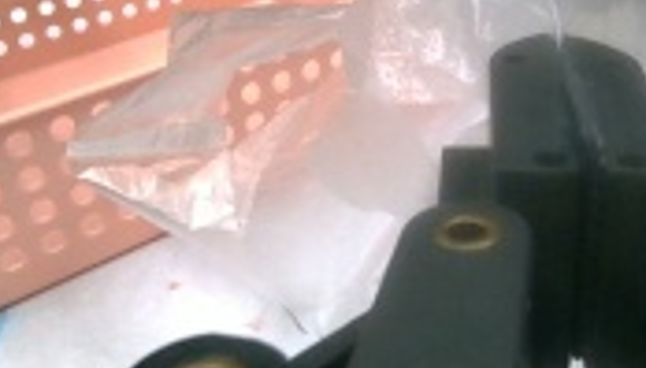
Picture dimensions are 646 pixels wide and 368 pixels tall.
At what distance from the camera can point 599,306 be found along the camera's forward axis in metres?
0.08

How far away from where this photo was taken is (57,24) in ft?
1.65

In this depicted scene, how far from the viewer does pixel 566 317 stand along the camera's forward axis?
0.274 feet

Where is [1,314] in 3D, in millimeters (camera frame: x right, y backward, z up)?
(-118, -346, -48)

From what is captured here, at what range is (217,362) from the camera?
0.06m

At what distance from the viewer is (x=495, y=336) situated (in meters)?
0.06

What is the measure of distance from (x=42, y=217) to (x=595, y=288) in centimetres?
28.5

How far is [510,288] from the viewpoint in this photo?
0.214 ft

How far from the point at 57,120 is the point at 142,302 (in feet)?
0.25

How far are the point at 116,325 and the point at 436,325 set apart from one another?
0.28 meters

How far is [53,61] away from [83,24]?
2.7 cm

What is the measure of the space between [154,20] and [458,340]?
496 mm

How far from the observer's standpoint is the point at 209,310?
12.99 inches

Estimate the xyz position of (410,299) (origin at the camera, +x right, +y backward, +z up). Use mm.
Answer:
(7, -65, -9)

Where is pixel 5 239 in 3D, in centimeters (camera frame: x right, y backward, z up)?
(-11.4, -33.2, -1.9)

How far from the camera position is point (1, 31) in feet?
1.60

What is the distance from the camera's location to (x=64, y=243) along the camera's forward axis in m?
0.34

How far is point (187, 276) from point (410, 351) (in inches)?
11.60
